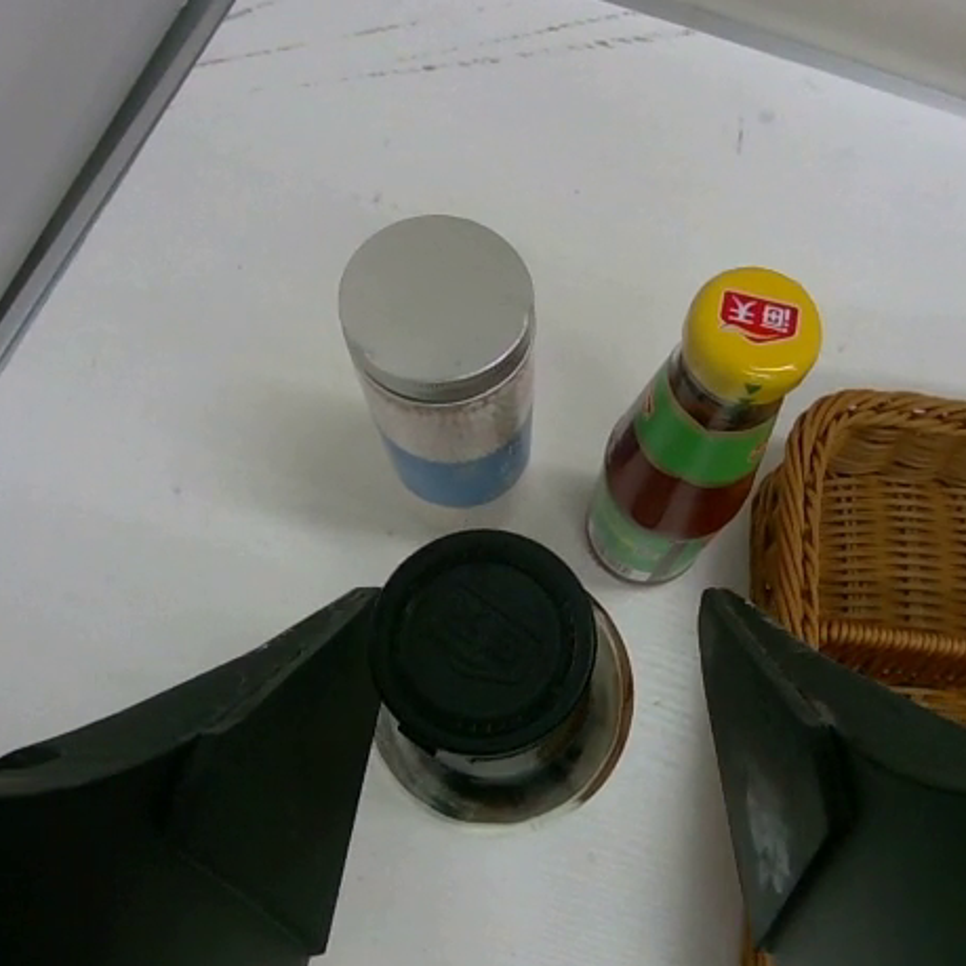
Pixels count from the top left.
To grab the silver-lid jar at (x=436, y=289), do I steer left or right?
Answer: left
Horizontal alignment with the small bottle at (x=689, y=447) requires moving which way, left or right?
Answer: right
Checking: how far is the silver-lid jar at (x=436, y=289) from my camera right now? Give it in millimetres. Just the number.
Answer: 239
